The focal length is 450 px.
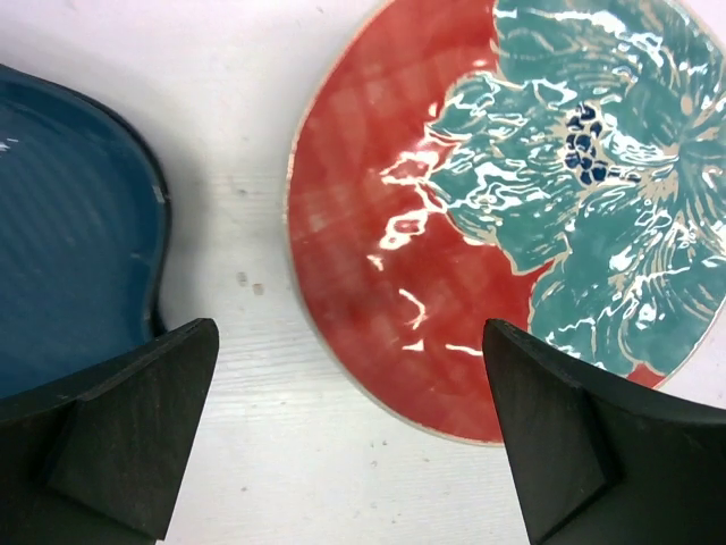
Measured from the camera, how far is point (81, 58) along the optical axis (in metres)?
0.231

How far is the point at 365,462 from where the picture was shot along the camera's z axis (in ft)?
0.944

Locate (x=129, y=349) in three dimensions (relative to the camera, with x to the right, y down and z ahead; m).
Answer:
(-0.123, 0.037, 0.229)

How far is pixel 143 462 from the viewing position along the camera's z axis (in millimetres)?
101

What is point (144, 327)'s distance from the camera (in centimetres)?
21.8

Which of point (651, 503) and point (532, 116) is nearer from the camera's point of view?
point (651, 503)

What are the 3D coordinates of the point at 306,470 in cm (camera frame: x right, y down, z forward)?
(-3.8, 12.4, 28.6)

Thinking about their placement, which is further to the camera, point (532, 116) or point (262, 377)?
point (262, 377)

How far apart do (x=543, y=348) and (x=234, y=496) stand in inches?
9.87

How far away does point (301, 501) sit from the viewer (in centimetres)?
29.0

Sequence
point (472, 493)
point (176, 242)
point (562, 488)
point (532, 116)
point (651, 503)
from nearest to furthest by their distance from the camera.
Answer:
point (651, 503) → point (562, 488) → point (532, 116) → point (176, 242) → point (472, 493)

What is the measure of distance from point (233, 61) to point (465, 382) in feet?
0.677

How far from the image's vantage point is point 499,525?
30.4 centimetres

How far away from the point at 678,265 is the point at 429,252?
0.127m

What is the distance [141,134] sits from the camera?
24.1 centimetres

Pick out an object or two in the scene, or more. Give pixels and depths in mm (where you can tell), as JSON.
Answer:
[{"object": "red-rimmed plate", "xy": [431, 227]}, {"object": "dark blue dish", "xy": [68, 261], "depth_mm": 222}]

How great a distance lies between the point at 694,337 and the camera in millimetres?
217

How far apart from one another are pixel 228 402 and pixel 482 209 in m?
0.188
